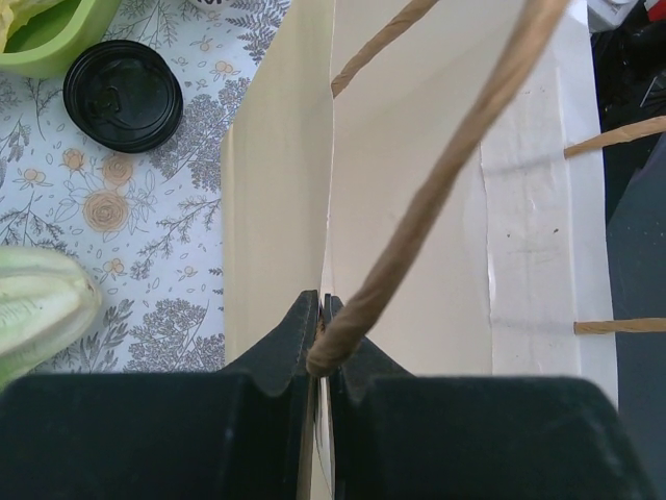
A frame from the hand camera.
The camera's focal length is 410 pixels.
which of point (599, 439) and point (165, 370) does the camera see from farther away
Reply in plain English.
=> The more distant is point (165, 370).
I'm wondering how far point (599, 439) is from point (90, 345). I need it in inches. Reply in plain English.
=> roughly 16.6 in
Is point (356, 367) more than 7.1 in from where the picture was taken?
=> no
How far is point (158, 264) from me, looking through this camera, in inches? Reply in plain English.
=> It's about 15.2 in away.
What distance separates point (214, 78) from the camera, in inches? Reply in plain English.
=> It's 15.8 in away.
